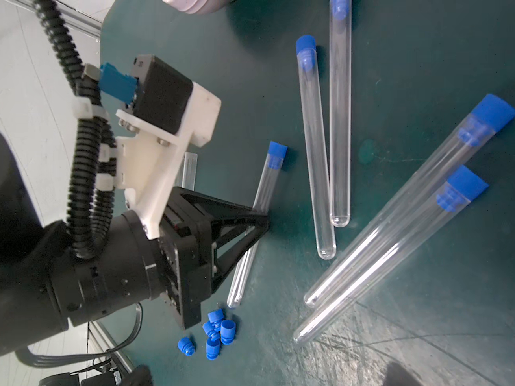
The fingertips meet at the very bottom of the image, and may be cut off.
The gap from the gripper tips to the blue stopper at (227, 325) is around 19.4 centimetres.
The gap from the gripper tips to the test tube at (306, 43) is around 22.8 centimetres.
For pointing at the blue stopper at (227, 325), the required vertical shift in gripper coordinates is down.
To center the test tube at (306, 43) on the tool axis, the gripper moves 3.2 centimetres to the right and 11.8 centimetres up.
